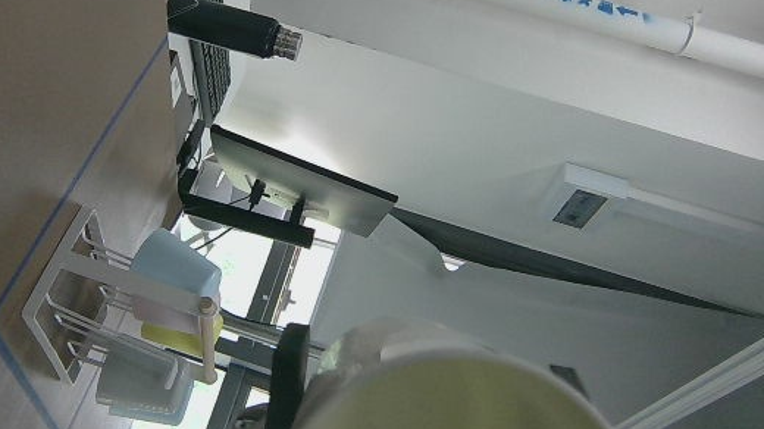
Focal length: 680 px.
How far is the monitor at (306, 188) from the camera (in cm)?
117.9
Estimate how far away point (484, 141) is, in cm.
264.6
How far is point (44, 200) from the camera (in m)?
0.644
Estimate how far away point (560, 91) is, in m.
2.404
